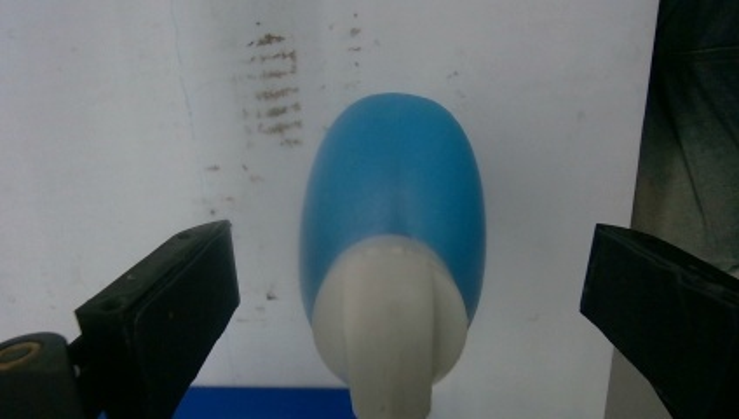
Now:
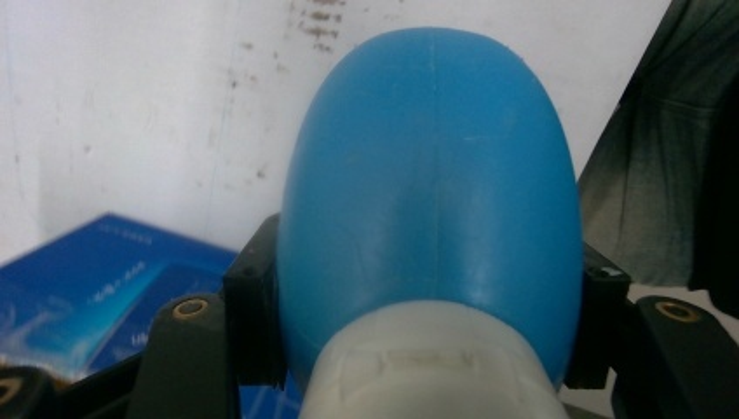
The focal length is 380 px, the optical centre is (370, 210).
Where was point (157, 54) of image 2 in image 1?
[127, 209]
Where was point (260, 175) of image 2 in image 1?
[271, 297]
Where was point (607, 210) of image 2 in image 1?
[675, 194]
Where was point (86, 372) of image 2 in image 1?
out of view
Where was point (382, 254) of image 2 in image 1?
moved
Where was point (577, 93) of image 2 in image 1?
[594, 88]
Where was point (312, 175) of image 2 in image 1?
moved
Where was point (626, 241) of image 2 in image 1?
[715, 222]
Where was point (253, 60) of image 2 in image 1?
[223, 180]
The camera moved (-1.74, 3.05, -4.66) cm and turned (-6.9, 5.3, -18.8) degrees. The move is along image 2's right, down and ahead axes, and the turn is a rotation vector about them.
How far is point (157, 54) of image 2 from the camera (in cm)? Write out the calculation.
Match in image 1: (127, 209)
Lens distortion: small
Without the rotation = (127, 209) rotated by (6.9, -5.3, 18.8) degrees = (91, 70)
Parallax in x = 91 - 157 = -66 px
Pixels from centre = 91 - 370 = -279 px
Depth = (focal length × move right - pixels from centre × move ahead) / parallax = (380 × (-1.74) - (-279) × (-4.66)) / (-66) = (-661.2 - 1300.14) / (-66) = -1961.34 / (-66) = 29.7 cm
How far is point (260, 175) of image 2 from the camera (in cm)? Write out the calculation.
Match in image 1: (271, 297)
Lens distortion: small
Without the rotation = (271, 297) rotated by (6.9, -5.3, 18.8) degrees = (219, 210)
Parallax in x = 219 - 260 = -41 px
Pixels from centre = 219 - 370 = -151 px
Depth = (focal length × move right - pixels from centre × move ahead) / parallax = (380 × (-1.74) - (-151) × (-4.66)) / (-41) = (-661.2 - 703.66) / (-41) = -1364.86 / (-41) = 33.3 cm
